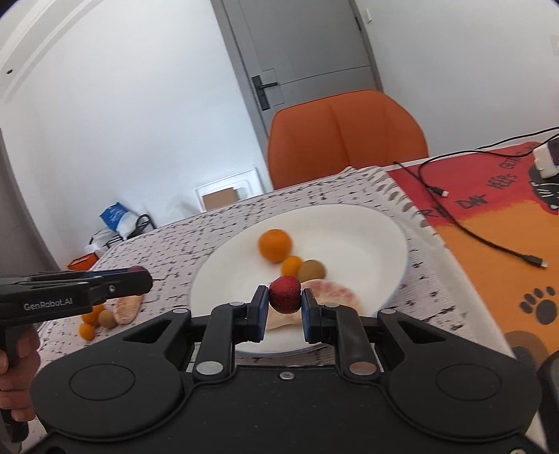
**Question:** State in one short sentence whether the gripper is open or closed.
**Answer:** The gripper is partly open, with its two fingers slightly apart.

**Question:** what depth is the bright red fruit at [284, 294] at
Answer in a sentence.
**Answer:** Its depth is about 126 millimetres.

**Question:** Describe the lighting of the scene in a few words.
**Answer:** Bright, even indoor light.

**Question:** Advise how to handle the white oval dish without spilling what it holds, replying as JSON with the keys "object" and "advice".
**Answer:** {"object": "white oval dish", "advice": "Keep it level and move it slowly so the round fruits do not roll out."}

